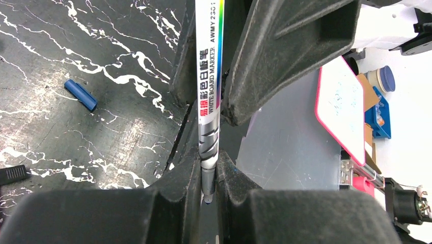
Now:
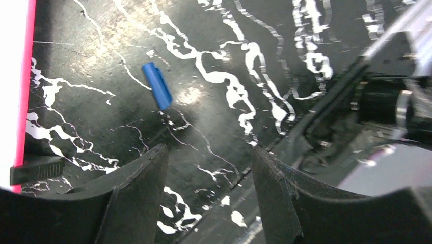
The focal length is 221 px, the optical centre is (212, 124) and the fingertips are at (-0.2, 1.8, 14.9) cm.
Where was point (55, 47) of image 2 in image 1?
out of view
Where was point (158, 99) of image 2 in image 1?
[86, 104]
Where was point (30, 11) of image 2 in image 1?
out of view
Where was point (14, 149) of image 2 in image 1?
out of view
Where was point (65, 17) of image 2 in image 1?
out of view
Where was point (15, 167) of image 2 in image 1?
out of view
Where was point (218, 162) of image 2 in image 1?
[152, 138]
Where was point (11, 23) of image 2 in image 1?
out of view
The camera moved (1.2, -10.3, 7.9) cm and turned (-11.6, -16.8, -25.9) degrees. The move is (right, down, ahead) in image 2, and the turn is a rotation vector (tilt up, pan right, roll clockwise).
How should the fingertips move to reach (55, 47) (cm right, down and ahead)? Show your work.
Same point in image 1: out of view, so can't triangulate
Estimated depth ~ 17.1 cm
Right of the camera ~ -12.3 cm
Down from the camera ~ -6.0 cm
Offset = (right, down, depth) - fingertips = (-12.3, -6.0, 17.1) - (-0.2, 1.8, 14.9) = (-12.1, -7.8, 2.2) cm
Would the fingertips close on that exact spot? no
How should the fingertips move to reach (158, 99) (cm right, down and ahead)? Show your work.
Same point in image 1: (86, 104)
Lens distortion: small
Without the rotation = (86, 104) rotated by (11.6, 16.8, 25.9) degrees = (184, 26)
Parallax in y = 26 - 99 = -73 px
Pixels from centre = 26 - 124 = -98 px
Depth = (focal length * move down - pixels from centre * move ahead) / parallax = (221 * (-10.3) - (-98) * 7.9) / (-73) = (-2276.3 - (-774.2)) / (-73) = -1502.1 / (-73) = 20.6 cm
Right of the camera = (x - centre x) * depth / focal length = (158 - 212) * 20.6 / 221 = -5.0 cm
Down from the camera = (y - centre y) * depth / focal length = (99 - 124) * 20.6 / 221 = -2.3 cm
Offset = (right, down, depth) - fingertips = (-5.0, -2.3, 20.6) - (-0.2, 1.8, 14.9) = (-4.8, -4.1, 5.7) cm
Would the fingertips close on that exact spot? no
